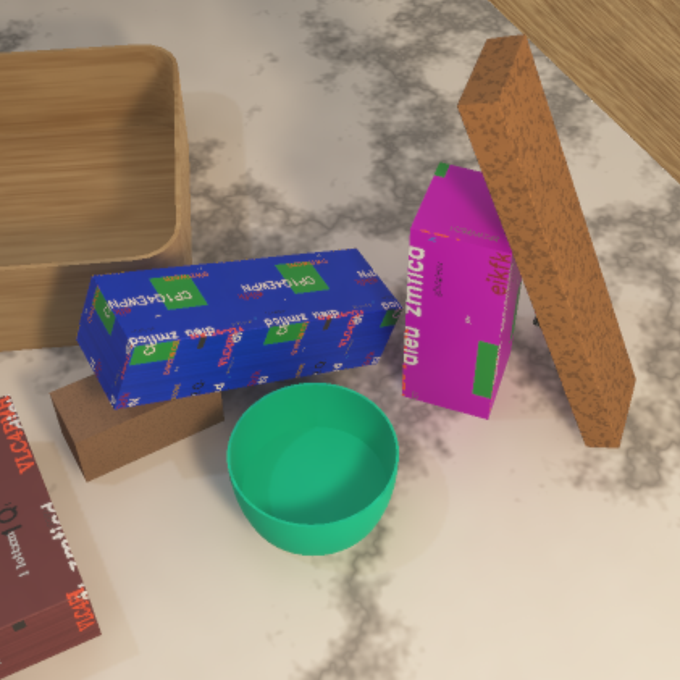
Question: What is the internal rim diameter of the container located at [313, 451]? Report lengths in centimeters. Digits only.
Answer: 9.3

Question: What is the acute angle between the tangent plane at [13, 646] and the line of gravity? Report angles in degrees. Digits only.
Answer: 0

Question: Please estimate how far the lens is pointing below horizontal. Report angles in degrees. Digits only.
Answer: 51

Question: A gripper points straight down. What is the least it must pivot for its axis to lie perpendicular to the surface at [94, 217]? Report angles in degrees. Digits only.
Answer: 0

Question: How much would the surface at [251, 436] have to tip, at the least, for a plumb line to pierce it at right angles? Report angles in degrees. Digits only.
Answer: 82

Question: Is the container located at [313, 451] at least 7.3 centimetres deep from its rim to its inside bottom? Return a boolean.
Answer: false

